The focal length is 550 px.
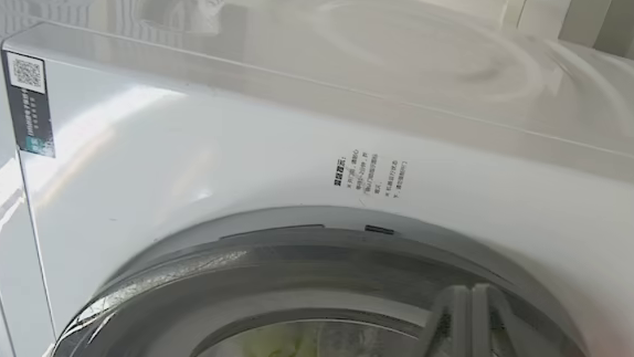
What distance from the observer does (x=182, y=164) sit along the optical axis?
0.371 meters

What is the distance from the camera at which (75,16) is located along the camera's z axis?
0.409 metres

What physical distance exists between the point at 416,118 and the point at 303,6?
0.663ft

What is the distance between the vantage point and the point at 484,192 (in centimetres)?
33.8

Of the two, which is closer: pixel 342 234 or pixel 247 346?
pixel 342 234

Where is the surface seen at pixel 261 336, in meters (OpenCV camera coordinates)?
(-0.044, 0.130, 0.460)

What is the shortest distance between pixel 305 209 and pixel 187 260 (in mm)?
79

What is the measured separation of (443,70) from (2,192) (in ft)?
1.046

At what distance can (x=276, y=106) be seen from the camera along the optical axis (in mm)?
342

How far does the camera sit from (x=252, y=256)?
35.0cm

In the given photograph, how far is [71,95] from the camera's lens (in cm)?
36.5

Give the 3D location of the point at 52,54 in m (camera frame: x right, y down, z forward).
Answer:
(-0.148, -0.071, 0.359)

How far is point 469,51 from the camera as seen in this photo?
471mm

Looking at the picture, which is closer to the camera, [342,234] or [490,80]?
[342,234]

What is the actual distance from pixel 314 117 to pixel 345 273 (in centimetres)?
9.8

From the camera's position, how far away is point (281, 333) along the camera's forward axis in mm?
458

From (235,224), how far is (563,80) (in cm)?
30.1

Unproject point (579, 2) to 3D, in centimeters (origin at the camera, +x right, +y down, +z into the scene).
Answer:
(48.4, -33.4, 94.5)

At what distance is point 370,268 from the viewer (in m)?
0.337

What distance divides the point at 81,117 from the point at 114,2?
115 mm
